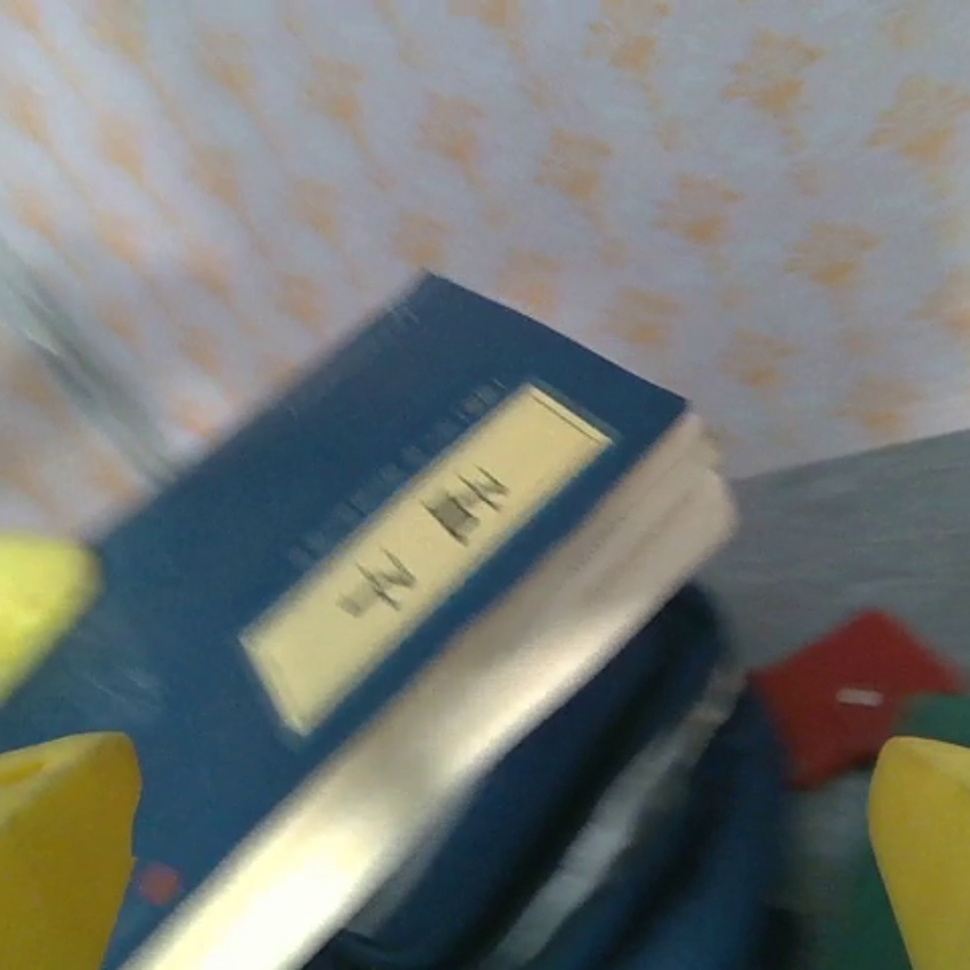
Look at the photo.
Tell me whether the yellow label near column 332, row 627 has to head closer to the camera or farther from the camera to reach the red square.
farther
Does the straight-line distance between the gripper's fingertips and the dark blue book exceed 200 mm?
No.
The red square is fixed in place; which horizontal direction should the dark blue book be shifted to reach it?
right
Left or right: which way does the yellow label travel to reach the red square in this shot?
right
